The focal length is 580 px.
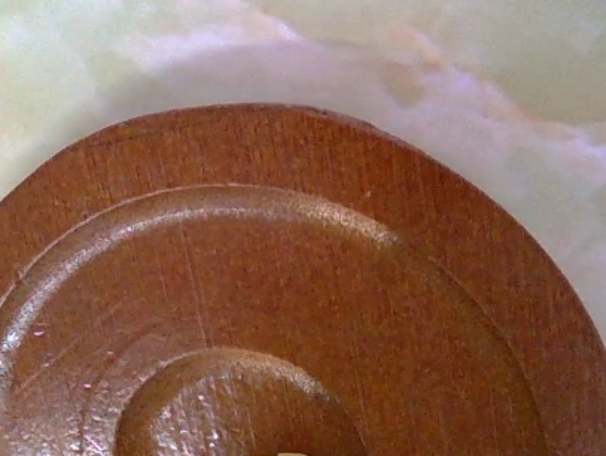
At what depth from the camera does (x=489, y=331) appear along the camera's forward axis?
0.078 m

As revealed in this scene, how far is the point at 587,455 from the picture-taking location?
0.079 metres

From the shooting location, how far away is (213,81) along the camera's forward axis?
0.285ft

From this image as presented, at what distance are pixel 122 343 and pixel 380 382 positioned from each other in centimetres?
3.9

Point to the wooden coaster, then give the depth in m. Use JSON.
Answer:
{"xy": [234, 303], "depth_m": 0.083}

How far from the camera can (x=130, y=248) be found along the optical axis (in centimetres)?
8.3

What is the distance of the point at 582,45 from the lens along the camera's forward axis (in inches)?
3.16

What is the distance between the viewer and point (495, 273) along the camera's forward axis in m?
0.076

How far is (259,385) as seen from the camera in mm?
85

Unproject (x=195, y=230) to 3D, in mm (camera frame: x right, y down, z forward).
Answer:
(-15, 0, 81)

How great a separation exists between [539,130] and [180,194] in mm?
50

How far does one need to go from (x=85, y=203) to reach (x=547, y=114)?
0.066 metres

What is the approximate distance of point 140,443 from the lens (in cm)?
8.9

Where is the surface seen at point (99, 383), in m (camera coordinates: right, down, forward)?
(-0.032, 0.024, 0.088)

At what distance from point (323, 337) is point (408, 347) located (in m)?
0.012
